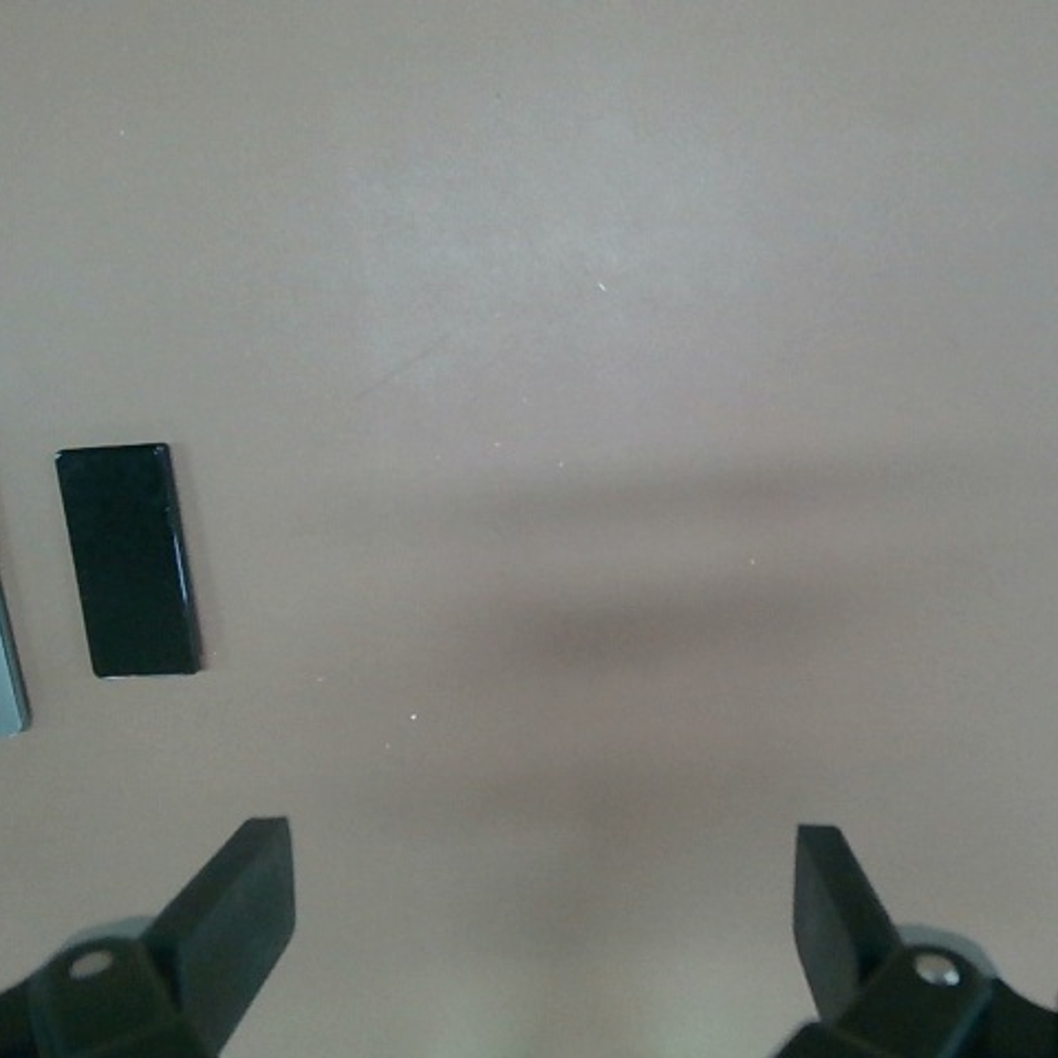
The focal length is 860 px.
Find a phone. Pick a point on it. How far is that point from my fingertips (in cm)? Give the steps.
Where the fingertips would meet: pixel (553, 842), depth ≈ 16.4 cm
Phone: pixel (115, 490), depth ≈ 55.2 cm
Forward = object depth − fingertip depth = 55.2 − 16.4 = 38.8 cm
Right of the fingertips ≈ -31.1 cm
Down from the fingertips ≈ -8.7 cm
Distance = √(forward² + right² + down²) = √(38.8² + (-31.1)² + (-8.7)²) = 50.5 cm
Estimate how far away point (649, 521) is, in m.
0.56
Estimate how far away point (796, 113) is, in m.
0.51
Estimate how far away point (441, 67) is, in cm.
50.4
